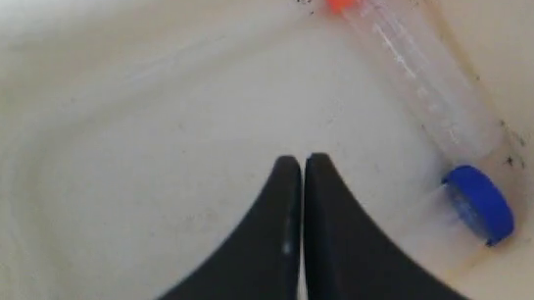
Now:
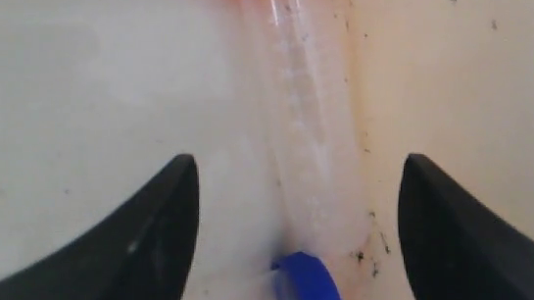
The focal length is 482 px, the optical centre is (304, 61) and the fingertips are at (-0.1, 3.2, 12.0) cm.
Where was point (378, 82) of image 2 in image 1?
[459, 25]
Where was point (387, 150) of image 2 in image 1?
[493, 71]
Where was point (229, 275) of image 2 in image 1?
[411, 195]
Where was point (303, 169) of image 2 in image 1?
[428, 102]
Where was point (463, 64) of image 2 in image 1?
out of view
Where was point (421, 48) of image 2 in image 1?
out of view
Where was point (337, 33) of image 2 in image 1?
[417, 6]
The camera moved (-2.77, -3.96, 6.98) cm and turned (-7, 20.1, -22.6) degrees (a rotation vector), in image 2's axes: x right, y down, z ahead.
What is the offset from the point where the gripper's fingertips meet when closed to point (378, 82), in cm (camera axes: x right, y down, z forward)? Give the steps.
In image 1: (459, 25)
Lens distortion: small
Without the rotation = (459, 25) rotated by (7, -20.1, 22.6) degrees = (303, -3)
Shift in y = -3 - 82 = -85 px
Pixels from centre = -3 - 61 = -64 px
Depth = (focal length * move down - pixels from centre * move ahead) / shift = (482 * (-3.96) - (-64) * 6.98) / (-85) = (-1908.72 - (-446.72)) / (-85) = -1462 / (-85) = 17.2 cm
Right of the camera = (x - centre x) * depth / focal length = (378 - 304) * 17.2 / 482 = 2.6 cm
Down from the camera = (y - centre y) * depth / focal length = (82 - 61) * 17.2 / 482 = 0.7 cm
Offset = (right, down, depth) - fingertips = (2.6, 0.7, 17.2) - (-0.1, 3.2, 12.0) = (2.7, -2.5, 5.2) cm
Is that point where the fingertips would close? no
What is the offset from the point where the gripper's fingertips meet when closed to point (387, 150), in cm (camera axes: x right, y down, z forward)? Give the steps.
In image 1: (493, 71)
Lens distortion: small
Without the rotation = (493, 71) rotated by (7, -20.1, 22.6) degrees = (313, 49)
Shift in y = 49 - 150 = -101 px
Pixels from centre = 49 - 61 = -12 px
Depth = (focal length * move down - pixels from centre * move ahead) / shift = (482 * (-3.96) - (-12) * 6.98) / (-101) = (-1908.72 - (-83.76)) / (-101) = -1824.96 / (-101) = 18.1 cm
Right of the camera = (x - centre x) * depth / focal length = (387 - 304) * 18.1 / 482 = 3.1 cm
Down from the camera = (y - centre y) * depth / focal length = (150 - 61) * 18.1 / 482 = 3.3 cm
Offset = (right, down, depth) - fingertips = (3.1, 3.3, 18.1) - (-0.1, 3.2, 12.0) = (3.2, 0.1, 6.1) cm
Is that point where the fingertips would close? no
